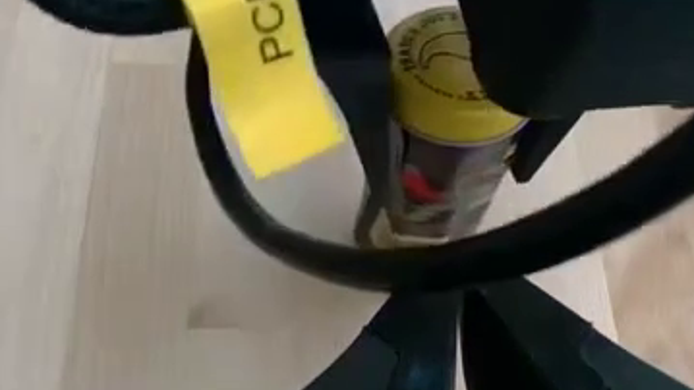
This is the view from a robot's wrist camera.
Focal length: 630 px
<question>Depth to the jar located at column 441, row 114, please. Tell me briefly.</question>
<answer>17.8 cm, roughly.</answer>
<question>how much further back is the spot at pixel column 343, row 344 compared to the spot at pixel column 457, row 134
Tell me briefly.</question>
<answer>Just about 8.5 cm.</answer>
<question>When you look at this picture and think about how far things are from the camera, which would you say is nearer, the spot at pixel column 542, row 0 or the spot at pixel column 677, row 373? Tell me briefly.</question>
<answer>It's the spot at pixel column 542, row 0.</answer>
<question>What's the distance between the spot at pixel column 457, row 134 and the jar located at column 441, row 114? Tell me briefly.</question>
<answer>Just about 0.8 cm.</answer>
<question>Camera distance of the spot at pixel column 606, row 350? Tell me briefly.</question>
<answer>6.6 cm or so.</answer>
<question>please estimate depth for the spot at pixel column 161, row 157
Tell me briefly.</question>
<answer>Roughly 29.3 cm from the viewpoint.</answer>
